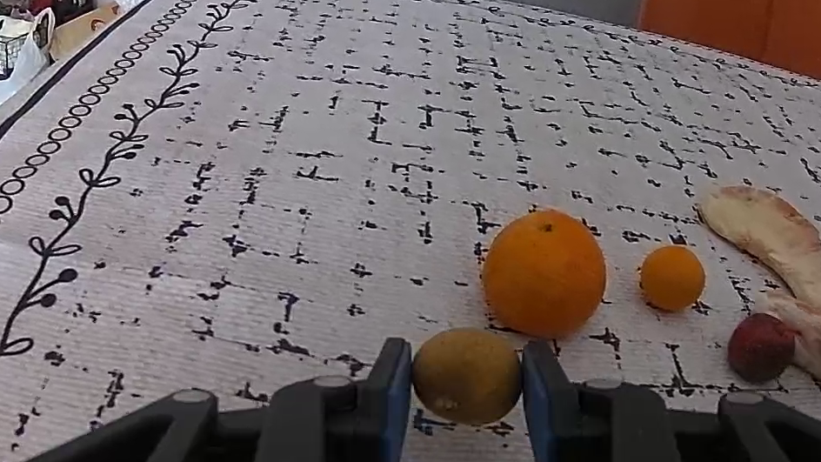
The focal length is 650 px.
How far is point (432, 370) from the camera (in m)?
0.132
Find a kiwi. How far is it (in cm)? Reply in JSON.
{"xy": [464, 368], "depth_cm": 13.1}
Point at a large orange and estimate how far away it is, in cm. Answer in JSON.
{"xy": [546, 271], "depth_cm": 20.2}
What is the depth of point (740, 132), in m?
0.394
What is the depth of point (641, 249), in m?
0.269
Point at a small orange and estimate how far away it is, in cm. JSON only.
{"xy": [672, 274], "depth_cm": 23.2}
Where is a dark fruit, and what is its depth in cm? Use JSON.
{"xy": [764, 344], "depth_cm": 21.2}
